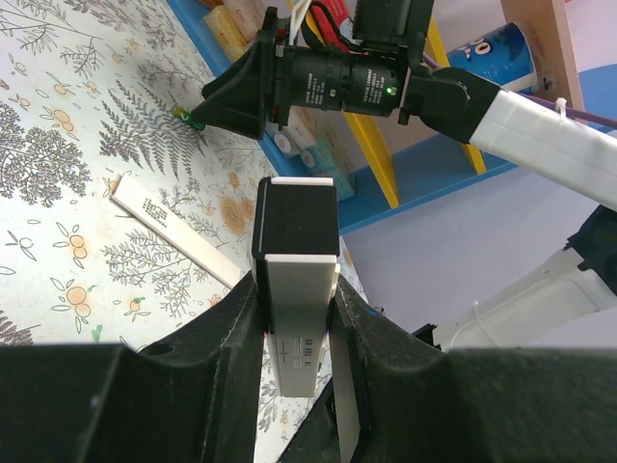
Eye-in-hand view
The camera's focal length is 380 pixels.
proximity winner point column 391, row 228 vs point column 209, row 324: Point column 209, row 324
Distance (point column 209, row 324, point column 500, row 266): 75 cm
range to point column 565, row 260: 40 cm
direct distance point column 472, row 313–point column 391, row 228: 33 cm
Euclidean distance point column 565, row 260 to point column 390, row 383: 45 cm
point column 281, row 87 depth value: 35 cm
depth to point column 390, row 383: 5 cm
